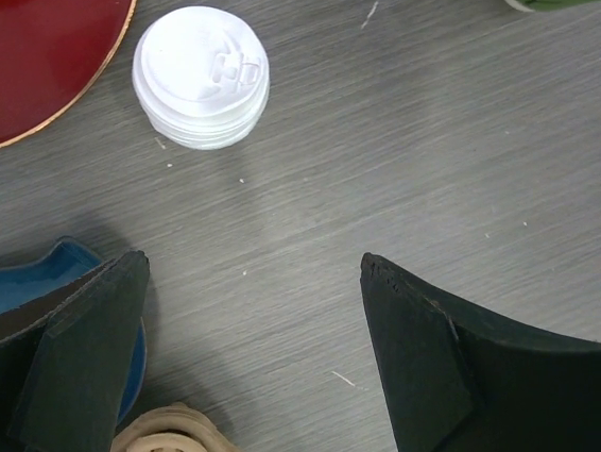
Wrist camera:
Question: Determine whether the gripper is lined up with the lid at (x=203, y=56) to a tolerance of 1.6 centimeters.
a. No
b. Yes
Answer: a

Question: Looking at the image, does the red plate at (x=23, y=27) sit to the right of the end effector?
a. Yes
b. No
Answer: b

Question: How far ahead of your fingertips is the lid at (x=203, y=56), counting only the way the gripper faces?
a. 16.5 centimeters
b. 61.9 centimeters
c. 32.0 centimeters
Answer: a

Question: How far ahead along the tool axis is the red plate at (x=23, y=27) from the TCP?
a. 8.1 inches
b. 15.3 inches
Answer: a

